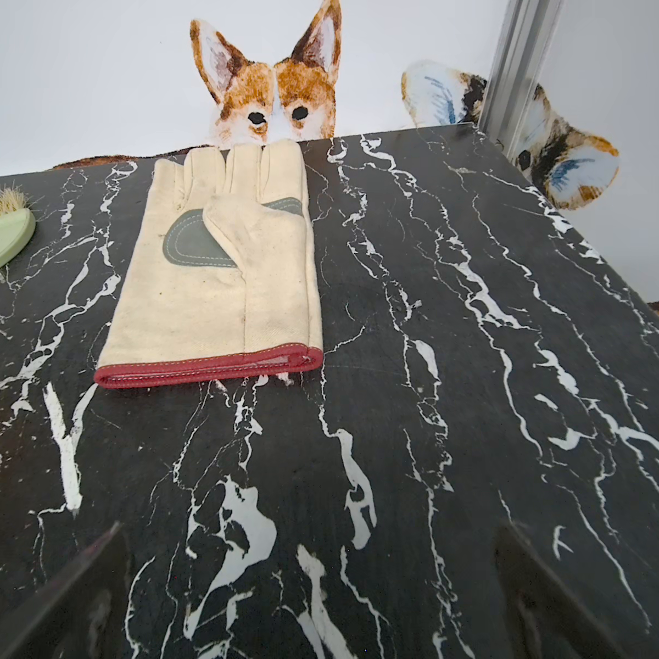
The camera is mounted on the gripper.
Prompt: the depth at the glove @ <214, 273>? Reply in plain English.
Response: The range from the camera to the glove @ <214, 273> is 258 mm.

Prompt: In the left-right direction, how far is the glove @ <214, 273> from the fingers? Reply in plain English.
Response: With respect to the gripper tips, the lateral displacement of the glove @ <214, 273> is 73 mm to the left.

